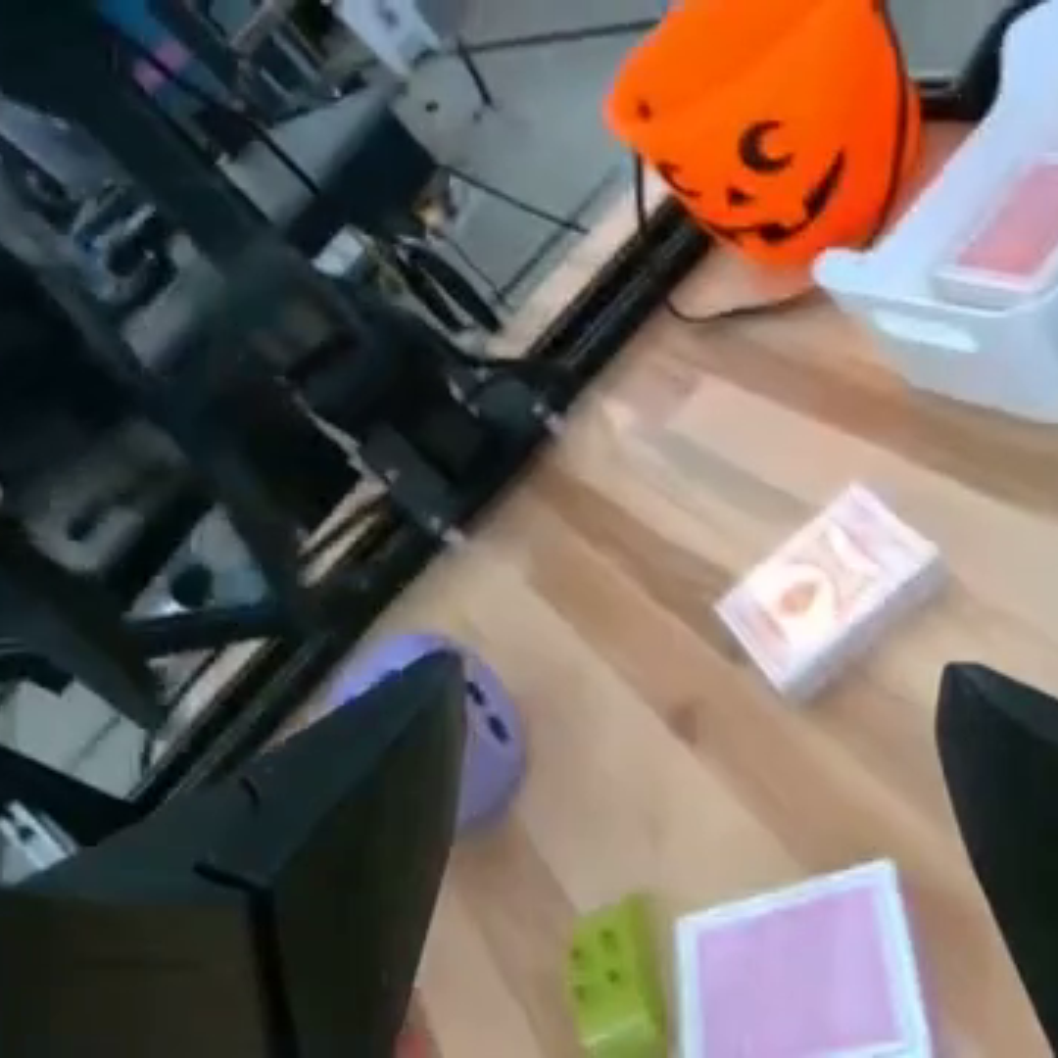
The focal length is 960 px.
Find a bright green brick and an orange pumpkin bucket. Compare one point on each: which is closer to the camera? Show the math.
Bright green brick: at (618, 1003), depth ≈ 37.5 cm
Orange pumpkin bucket: at (762, 101), depth ≈ 52.0 cm
Depths: 37.5 < 52.0
Closer: bright green brick
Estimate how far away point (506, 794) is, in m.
0.497
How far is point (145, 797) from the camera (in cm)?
69.6
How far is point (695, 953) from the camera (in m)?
0.364
